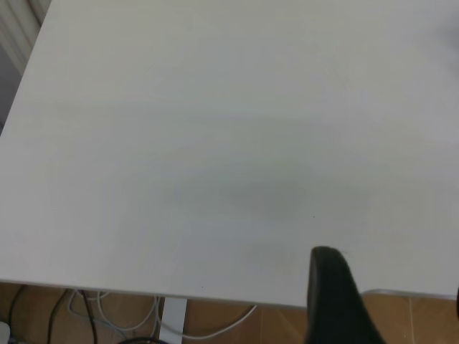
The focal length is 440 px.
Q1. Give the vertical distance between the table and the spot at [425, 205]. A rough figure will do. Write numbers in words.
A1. zero centimetres

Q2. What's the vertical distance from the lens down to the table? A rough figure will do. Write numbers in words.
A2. forty-four centimetres

